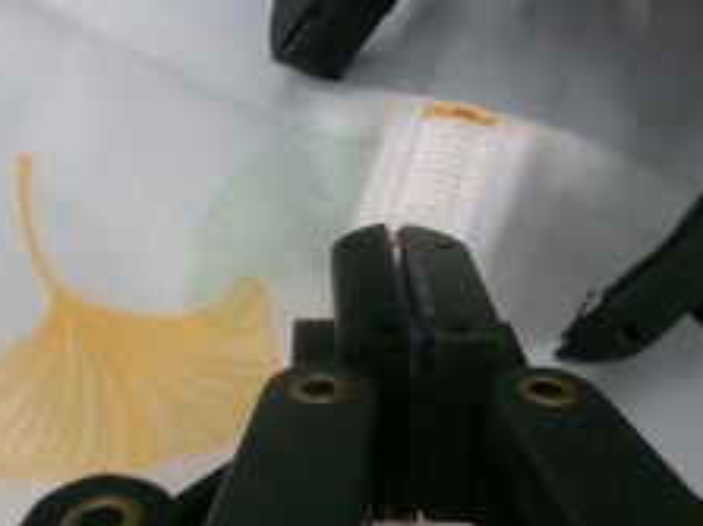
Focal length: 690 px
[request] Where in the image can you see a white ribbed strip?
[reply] column 442, row 174
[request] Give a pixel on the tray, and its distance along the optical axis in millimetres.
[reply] I can't tell, because I don't see any tray.
